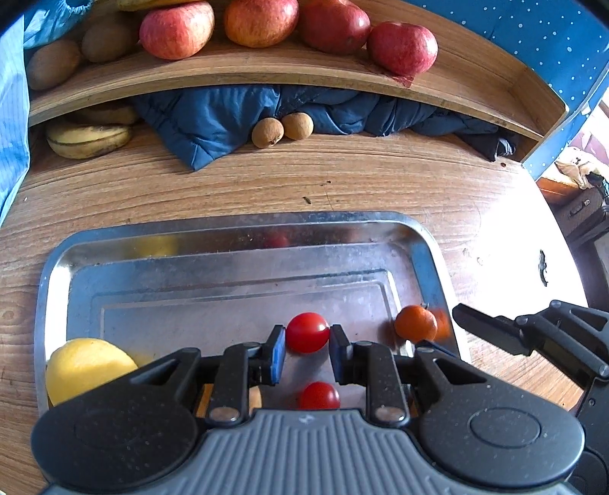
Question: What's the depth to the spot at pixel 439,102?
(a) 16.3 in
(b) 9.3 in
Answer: b

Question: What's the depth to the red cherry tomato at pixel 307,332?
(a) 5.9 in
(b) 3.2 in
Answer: a

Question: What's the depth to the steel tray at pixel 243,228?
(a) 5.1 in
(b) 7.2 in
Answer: b

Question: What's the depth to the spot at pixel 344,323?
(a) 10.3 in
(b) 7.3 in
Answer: b

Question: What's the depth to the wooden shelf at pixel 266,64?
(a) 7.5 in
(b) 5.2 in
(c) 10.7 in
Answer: a

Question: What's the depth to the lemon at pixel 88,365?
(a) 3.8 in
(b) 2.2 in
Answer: a

